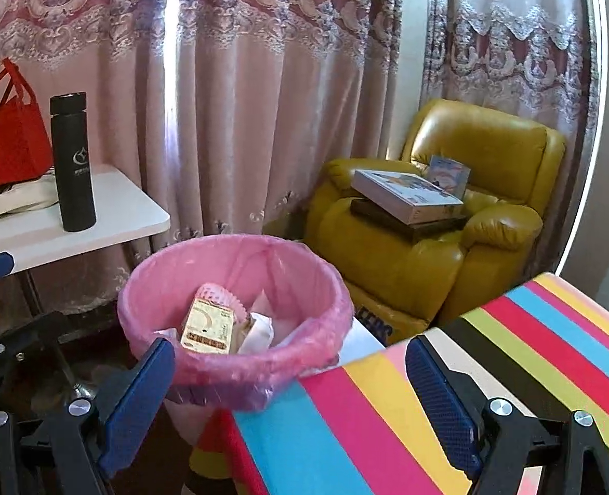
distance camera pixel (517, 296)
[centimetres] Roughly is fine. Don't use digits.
Forty centimetres.
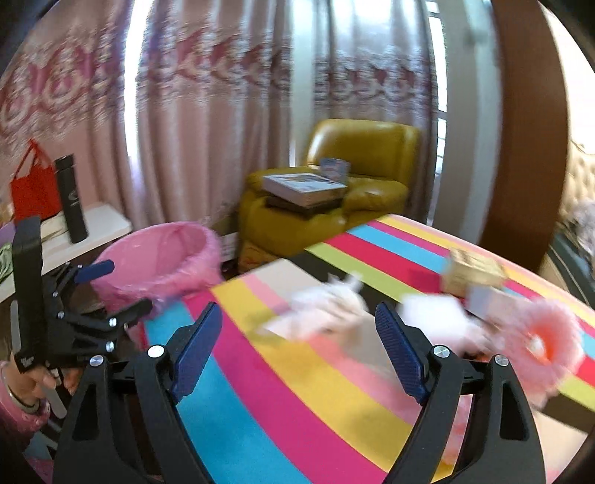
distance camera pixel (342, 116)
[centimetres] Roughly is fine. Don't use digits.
One hundred seventy-one centimetres.
